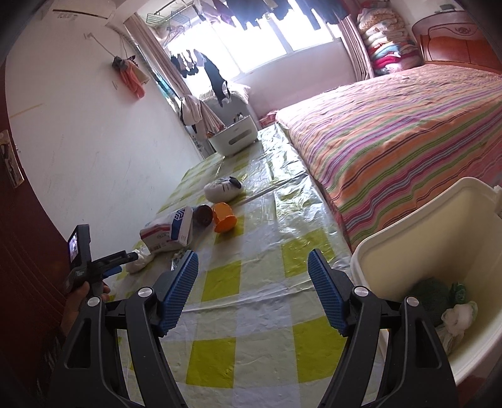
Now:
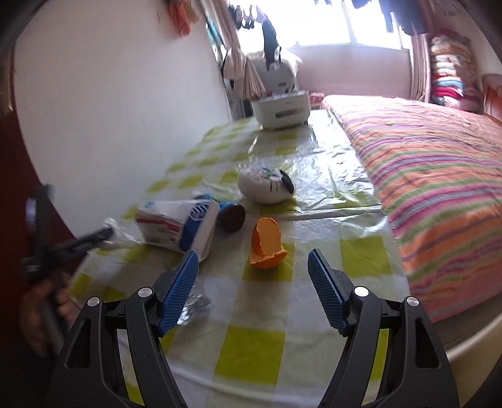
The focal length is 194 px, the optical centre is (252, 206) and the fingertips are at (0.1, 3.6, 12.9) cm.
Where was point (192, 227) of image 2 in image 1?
[177, 224]
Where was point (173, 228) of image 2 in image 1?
[165, 229]
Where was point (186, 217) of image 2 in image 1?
[172, 219]
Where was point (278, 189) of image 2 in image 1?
[229, 188]
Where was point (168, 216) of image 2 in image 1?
[161, 223]
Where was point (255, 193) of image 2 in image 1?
[215, 196]
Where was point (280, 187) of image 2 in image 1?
[230, 186]
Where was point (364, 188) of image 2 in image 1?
[294, 166]
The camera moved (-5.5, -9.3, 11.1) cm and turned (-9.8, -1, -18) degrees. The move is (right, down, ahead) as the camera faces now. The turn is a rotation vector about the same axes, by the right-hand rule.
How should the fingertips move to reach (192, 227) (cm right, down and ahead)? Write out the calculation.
Match in image 1: (177, 224)
Lens distortion: small
Without the rotation = (177, 224) rotated by (9.8, 1, 18) degrees = (183, 168)
Parallax in y = 168 - 227 = -59 px
Pixels from centre = 168 - 206 = -38 px
Depth = (focal length * move down - pixels from centre * move ahead) / parallax = (194 * (-9.3) - (-38) * 11.1) / (-59) = (-1804.2 - (-421.8)) / (-59) = -1382.4 / (-59) = 23.4 cm
Right of the camera ~ -7.5 cm
Down from the camera ~ 2.7 cm
Offset = (right, down, depth) - fingertips = (-7.5, 2.7, 23.4) - (0.1, 3.6, 12.9) = (-7.6, -0.9, 10.5) cm
Between the fingers? no
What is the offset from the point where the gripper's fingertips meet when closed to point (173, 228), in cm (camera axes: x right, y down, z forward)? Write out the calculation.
Match in image 1: (165, 229)
Lens distortion: small
Without the rotation = (165, 229) rotated by (9.8, 1, 18) degrees = (171, 169)
Parallax in y = 169 - 228 = -59 px
Pixels from centre = 169 - 206 = -37 px
Depth = (focal length * move down - pixels from centre * move ahead) / parallax = (194 * (-9.3) - (-37) * 11.1) / (-59) = (-1804.2 - (-410.7)) / (-59) = -1393.5 / (-59) = 23.6 cm
Right of the camera ~ -10.3 cm
Down from the camera ~ 2.9 cm
Offset = (right, down, depth) - fingertips = (-10.3, 2.9, 23.6) - (0.1, 3.6, 12.9) = (-10.4, -0.7, 10.7) cm
Between the fingers? no
